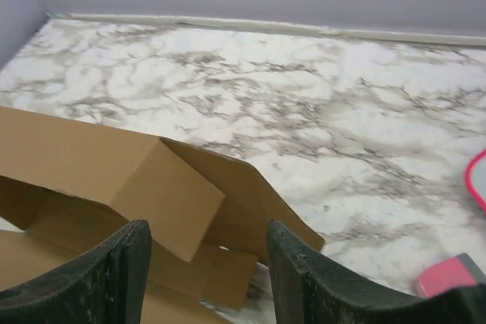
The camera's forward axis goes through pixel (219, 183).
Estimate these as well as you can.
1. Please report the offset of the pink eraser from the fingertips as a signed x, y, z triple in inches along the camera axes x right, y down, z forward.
[8.2, 2.3, 5.9]
